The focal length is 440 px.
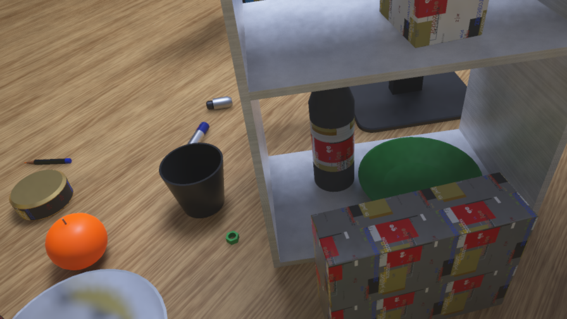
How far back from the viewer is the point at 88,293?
1.692 ft

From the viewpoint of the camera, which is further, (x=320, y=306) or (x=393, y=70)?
(x=320, y=306)

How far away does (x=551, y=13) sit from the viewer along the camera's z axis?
438mm

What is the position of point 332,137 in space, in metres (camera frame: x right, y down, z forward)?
(0.064, -0.028, 0.568)

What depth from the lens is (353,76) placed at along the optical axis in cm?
38.7

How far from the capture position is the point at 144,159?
0.75 meters

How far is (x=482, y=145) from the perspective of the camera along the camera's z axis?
0.64 meters

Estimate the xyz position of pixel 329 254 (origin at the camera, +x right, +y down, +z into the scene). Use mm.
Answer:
(40, 83, 382)

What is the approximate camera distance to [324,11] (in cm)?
50.0

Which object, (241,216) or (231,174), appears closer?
(241,216)

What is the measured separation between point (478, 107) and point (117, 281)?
540mm

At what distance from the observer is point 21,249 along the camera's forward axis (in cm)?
62.5

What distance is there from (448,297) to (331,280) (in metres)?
0.15

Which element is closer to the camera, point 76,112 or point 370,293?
point 370,293

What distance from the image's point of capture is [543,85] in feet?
1.56

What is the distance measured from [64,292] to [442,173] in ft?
1.71

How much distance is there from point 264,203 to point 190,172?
0.22 metres
